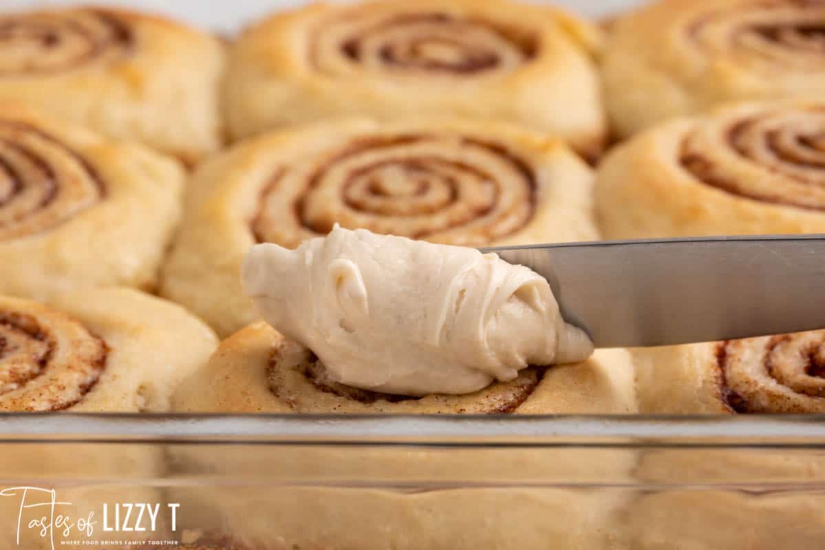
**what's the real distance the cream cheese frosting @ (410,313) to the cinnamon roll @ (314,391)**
2.2 cm

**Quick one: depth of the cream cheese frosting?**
22.9 cm

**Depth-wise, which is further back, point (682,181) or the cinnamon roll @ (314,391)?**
point (682,181)

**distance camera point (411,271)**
23.0 cm

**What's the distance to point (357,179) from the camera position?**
31.2 cm

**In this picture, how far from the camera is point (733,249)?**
23.3 cm

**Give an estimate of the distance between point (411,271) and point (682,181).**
9.0 cm

